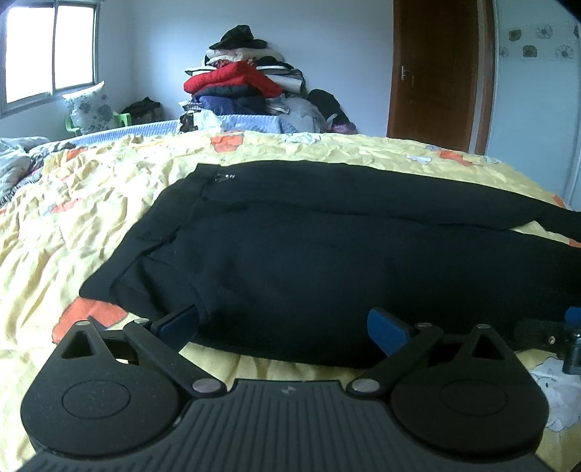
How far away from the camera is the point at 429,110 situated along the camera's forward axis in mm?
1985

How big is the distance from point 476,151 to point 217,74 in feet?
5.614

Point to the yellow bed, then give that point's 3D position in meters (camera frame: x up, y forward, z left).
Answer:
[73, 226], at (0.025, 0.262, 0.273)

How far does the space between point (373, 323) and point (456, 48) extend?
108.56 inches

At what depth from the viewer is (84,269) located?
0.200 meters

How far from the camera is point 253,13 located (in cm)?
173.7

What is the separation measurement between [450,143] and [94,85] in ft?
10.944

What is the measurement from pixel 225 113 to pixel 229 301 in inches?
64.94

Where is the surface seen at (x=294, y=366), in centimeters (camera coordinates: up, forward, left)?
(-6.9, 14.5, -0.3)

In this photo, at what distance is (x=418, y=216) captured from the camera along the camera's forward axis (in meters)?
0.285

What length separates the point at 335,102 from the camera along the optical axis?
2056mm

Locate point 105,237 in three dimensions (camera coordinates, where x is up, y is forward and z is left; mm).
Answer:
(9, 255, 207)

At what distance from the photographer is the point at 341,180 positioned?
0.362 metres

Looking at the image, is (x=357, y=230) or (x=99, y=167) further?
(x=99, y=167)

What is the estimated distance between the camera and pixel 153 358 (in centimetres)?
6.9

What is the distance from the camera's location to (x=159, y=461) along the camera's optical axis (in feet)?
0.110

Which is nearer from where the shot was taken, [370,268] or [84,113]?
[370,268]

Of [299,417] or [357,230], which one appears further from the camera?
[357,230]
